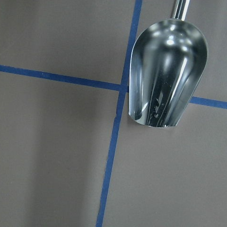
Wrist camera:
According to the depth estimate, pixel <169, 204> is 35 centimeters from the camera.
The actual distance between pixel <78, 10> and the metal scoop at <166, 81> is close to 17 centimeters.
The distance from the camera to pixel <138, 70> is 31 centimeters.
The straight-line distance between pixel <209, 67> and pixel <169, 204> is 22 centimeters.
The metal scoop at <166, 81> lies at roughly 30 centimeters from the camera.
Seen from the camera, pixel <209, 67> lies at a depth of 33 centimeters.
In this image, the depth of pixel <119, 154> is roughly 34 centimeters.
